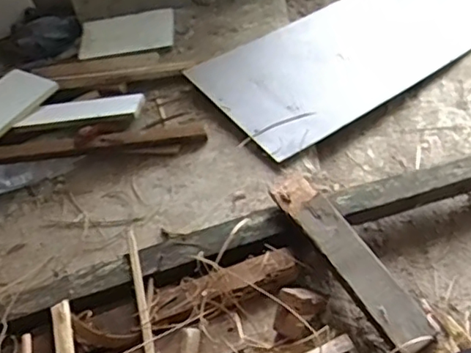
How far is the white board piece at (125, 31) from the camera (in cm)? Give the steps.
Opposite edges: (80, 41), (174, 26)
Real size: about 24.2 cm
Apparent size = sqrt((174 - 80)^2 + (41 - 26)^2) = 95 px
Focal length: about 570 px
Depth = focal length * real size / apparent size = 570 * 24.2 / 95 = 145.2 cm
